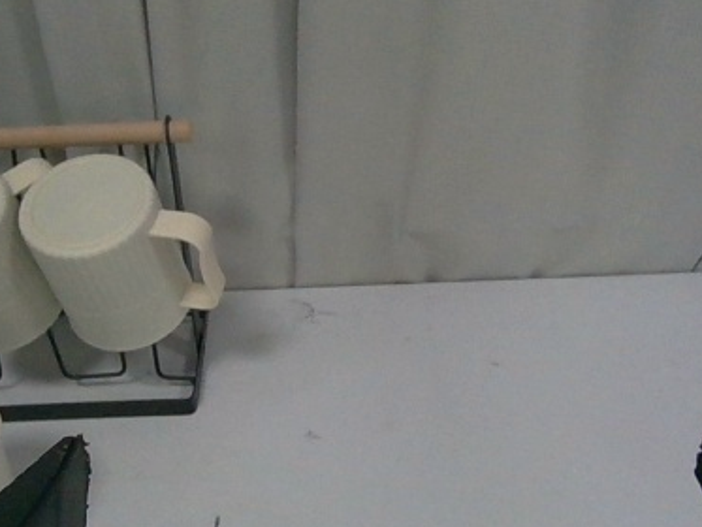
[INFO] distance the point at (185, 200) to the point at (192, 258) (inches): 3.6
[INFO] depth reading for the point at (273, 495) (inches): 16.8
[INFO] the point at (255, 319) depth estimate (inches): 23.0
